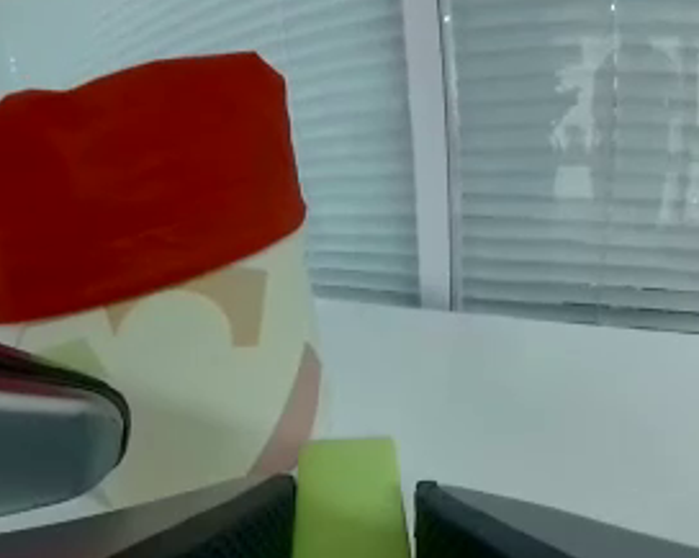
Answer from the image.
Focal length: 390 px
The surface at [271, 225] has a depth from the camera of 154 millimeters.
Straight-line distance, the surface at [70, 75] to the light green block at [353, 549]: 786 millimeters.
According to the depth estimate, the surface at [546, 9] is 265 millimeters from the camera.
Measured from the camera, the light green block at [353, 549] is 91 millimeters away.
